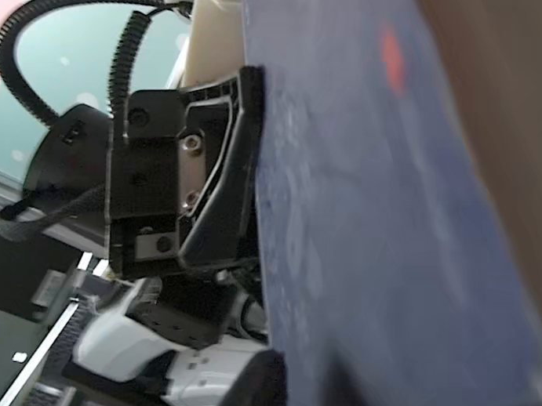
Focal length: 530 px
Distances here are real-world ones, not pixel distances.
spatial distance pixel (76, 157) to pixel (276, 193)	18.2 centimetres
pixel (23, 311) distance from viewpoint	97.4 centimetres
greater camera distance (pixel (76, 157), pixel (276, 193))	Pixel (76, 157)
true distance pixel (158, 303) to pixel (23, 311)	69.3 centimetres
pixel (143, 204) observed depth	22.9 centimetres
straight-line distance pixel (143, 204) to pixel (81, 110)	10.7 centimetres
